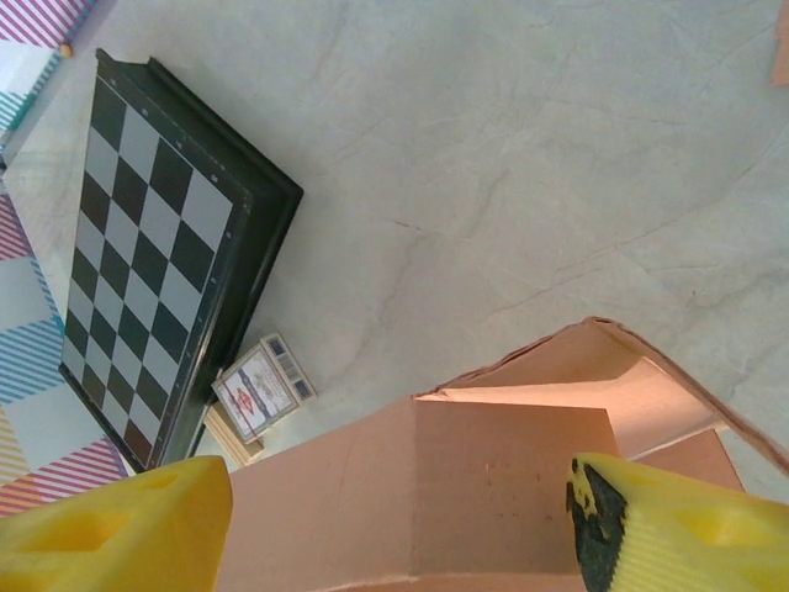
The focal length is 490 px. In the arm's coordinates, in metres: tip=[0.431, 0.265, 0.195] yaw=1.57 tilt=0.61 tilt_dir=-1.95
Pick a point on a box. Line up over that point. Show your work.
Box: pixel (434, 493)
Going straight down, the gripper lands at: (417, 461)
Offset right in the image ~ 0.005 m
Offset up in the image ~ -0.004 m
Image right, in the arm's axes = (cos(yaw), sin(yaw)) = (cos(1.57), sin(1.57)) = (0.001, 1.000)
Image up, in the arm's axes = (-sin(yaw), cos(yaw)) = (-1.000, 0.001)
Move = offset right * image right + offset up * image up = 0.005 * (0.001, 1.000) + (-0.004) * (-1.000, 0.001) = (0.004, 0.005) m
Goal = tip + move = (0.431, 0.265) + (0.004, 0.005) = (0.435, 0.270) m
Distance to move = sqrt(0.004**2 + 0.005**2) = 0.006 m
Lined up already (within 0.02 m)? 0.006 < 0.02, so yes
